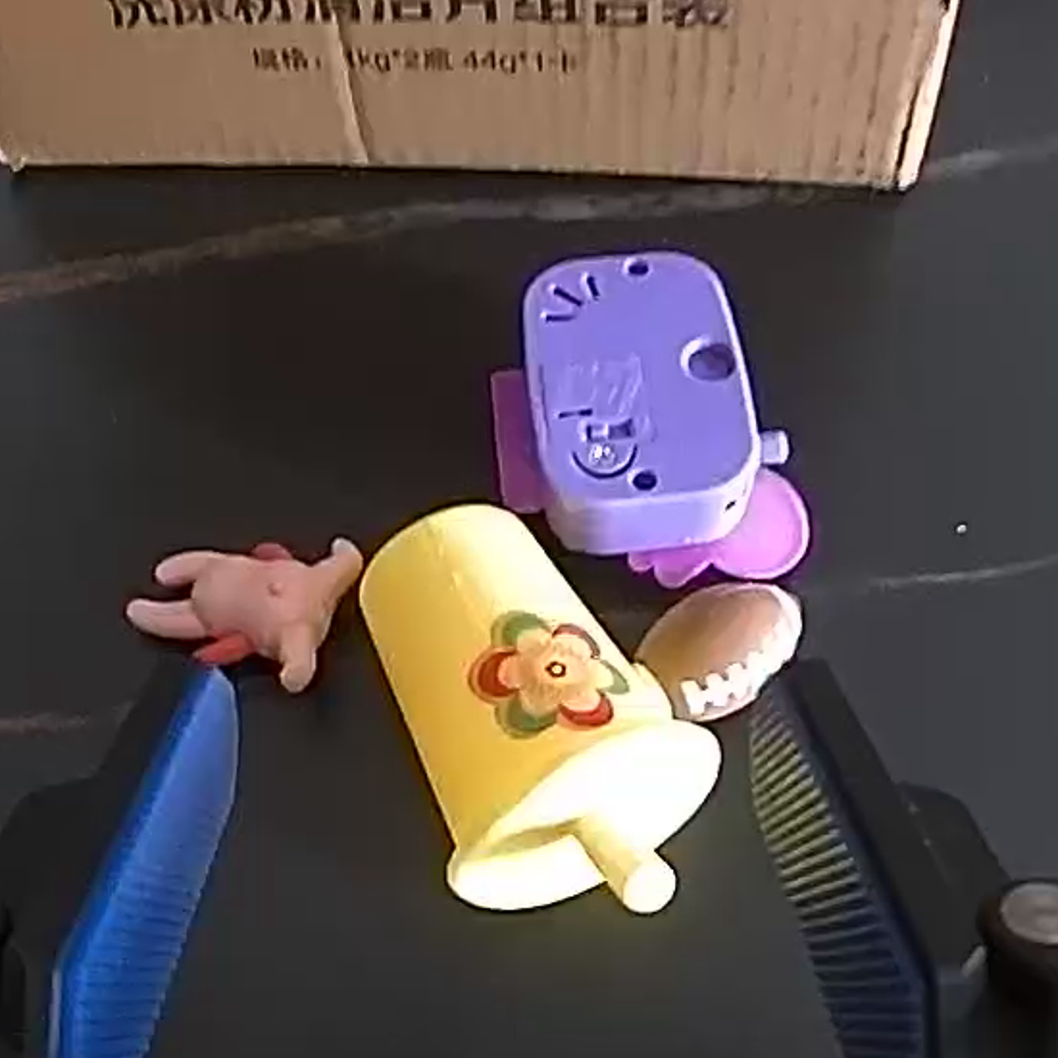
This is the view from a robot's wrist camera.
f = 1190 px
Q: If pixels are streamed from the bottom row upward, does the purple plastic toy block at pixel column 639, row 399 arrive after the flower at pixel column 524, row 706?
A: Yes
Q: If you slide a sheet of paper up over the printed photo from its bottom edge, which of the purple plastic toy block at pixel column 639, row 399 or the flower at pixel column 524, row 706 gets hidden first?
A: The flower
